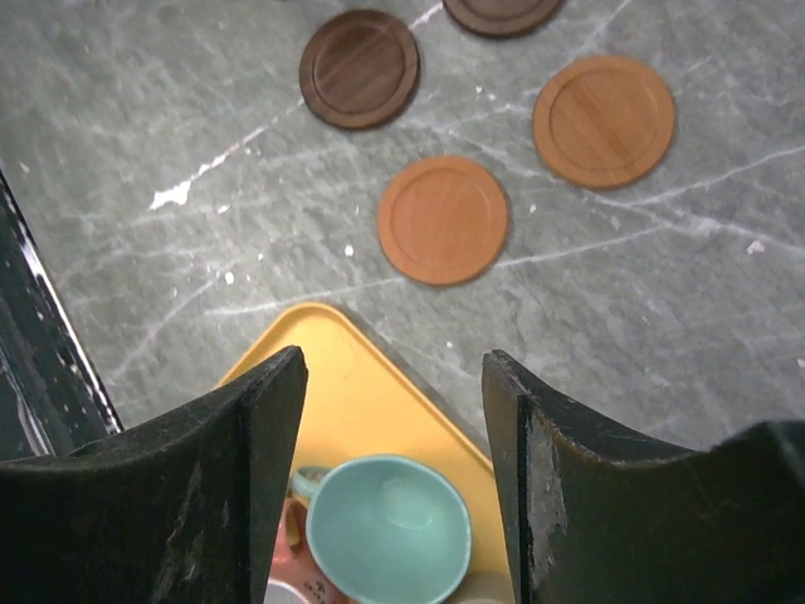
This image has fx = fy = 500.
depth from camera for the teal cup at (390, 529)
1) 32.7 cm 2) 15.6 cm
1) 32.7 cm
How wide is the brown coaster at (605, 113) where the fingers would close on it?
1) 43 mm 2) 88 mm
2) 88 mm
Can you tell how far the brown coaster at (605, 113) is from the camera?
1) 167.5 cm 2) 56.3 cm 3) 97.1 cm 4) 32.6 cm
4) 32.6 cm
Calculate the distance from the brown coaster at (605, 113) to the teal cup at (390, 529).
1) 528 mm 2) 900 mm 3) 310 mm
3) 310 mm
